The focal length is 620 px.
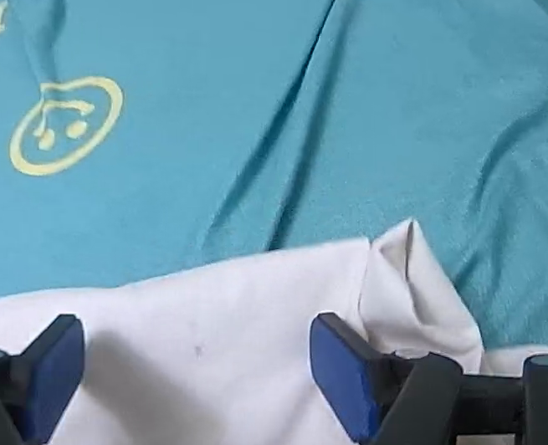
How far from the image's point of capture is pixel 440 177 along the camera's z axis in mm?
238

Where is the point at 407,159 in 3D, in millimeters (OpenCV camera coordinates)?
(55, -25, 250)

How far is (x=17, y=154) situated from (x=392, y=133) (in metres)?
0.208

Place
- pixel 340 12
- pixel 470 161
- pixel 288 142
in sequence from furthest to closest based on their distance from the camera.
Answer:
pixel 340 12, pixel 288 142, pixel 470 161

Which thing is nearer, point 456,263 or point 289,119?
point 456,263

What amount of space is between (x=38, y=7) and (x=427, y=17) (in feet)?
0.996

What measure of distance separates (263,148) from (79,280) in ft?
0.328

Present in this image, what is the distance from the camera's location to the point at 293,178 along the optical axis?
10.26 inches

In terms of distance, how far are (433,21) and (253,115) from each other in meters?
0.108

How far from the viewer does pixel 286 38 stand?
1.031ft

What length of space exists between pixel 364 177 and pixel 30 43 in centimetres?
28.5

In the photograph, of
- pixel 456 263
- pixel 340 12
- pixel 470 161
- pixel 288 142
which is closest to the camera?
pixel 456 263

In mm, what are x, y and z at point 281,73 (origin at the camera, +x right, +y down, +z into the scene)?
(4, -73, 299)

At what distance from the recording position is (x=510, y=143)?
24.4 centimetres

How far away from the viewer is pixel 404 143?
0.256 metres

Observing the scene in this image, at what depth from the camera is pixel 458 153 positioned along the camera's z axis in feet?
0.802

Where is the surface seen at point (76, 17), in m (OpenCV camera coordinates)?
(-0.141, -0.148, 0.416)

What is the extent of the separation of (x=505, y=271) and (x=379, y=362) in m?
0.119

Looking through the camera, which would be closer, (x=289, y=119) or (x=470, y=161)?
(x=470, y=161)

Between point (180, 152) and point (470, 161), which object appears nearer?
point (470, 161)

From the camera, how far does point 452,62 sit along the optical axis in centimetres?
28.1

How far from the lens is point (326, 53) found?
0.301 m

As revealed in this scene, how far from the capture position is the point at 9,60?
415mm
